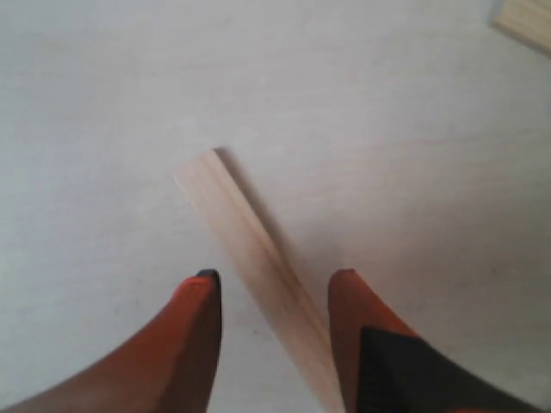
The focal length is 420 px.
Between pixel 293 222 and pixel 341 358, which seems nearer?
pixel 341 358

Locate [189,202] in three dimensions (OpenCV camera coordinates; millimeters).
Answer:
(-32, 6, 159)

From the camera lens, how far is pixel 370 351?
3.22 inches

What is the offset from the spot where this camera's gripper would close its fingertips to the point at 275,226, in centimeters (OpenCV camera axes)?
(-0.1, -1.7, 4.2)

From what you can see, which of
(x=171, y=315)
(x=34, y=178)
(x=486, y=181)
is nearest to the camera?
(x=171, y=315)

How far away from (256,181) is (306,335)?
0.199 ft

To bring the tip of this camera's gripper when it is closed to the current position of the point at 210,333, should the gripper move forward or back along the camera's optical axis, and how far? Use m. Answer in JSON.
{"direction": "back", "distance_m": 0.018}

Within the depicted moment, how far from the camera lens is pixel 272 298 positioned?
0.518 feet

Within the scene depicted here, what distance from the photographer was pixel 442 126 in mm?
171

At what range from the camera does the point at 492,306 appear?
0.173 metres

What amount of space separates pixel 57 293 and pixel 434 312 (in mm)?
143

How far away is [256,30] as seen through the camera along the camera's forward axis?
0.532 ft

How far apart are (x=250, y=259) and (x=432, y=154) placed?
0.274ft

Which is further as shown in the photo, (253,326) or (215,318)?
(253,326)

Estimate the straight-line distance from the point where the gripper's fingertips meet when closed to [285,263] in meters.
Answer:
0.041

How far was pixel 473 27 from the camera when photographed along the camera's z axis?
0.173 metres

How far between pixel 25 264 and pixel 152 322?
91 mm

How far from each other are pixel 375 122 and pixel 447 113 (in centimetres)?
3.0

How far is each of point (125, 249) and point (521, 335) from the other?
0.161 m

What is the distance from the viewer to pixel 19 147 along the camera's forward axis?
0.152 meters

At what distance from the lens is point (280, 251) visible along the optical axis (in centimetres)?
16.2

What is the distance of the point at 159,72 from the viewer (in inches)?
6.21

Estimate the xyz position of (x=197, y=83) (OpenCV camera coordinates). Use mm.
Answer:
(-29, -39, 159)

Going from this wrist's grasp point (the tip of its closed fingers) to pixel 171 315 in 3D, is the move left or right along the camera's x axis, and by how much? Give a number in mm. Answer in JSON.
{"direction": "left", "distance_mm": 23}

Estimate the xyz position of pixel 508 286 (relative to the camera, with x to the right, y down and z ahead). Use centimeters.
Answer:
(9.5, 4.0, 17.4)

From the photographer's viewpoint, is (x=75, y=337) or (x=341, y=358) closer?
(x=341, y=358)

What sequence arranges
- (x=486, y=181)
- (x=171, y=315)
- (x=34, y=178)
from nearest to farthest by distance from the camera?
(x=171, y=315)
(x=34, y=178)
(x=486, y=181)
